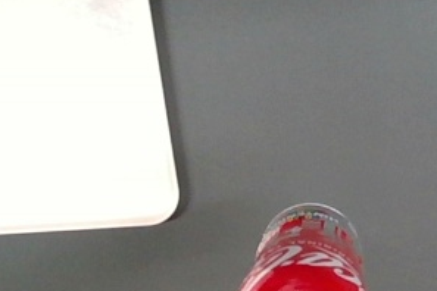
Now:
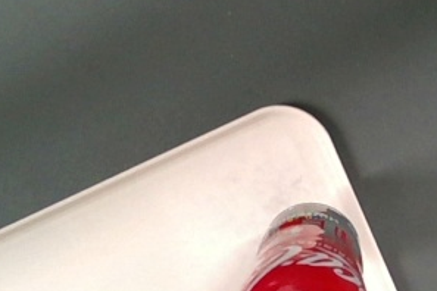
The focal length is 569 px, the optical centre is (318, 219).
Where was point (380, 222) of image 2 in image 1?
[165, 44]
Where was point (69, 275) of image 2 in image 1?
out of view
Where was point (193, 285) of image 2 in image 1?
[20, 43]
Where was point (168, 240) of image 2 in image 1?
[9, 3]
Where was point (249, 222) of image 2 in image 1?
[73, 11]
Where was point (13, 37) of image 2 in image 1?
out of view
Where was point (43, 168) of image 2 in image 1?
out of view
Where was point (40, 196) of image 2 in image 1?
out of view
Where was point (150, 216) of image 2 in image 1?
out of view
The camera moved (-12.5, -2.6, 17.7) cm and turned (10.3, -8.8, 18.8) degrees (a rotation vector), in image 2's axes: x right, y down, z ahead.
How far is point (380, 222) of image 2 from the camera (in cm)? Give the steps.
In image 1: (165, 44)
Lens distortion: small
With the camera's turn undone = (165, 44) rotated by (-10.3, 8.8, -18.8) degrees = (229, 194)
Parallax in x = 229 - 380 = -151 px
Pixels from centre = 229 - 318 = -89 px
Depth = (focal length × move right - pixels from centre × move ahead) / parallax = (569 × (-12.5) - (-89) × 17.7) / (-151) = (-7112.5 - (-1575.3)) / (-151) = -5537.2 / (-151) = 36.7 cm
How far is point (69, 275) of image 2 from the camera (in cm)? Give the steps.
In image 1: out of view, so can't triangulate
Estimated depth ≈ 38.3 cm
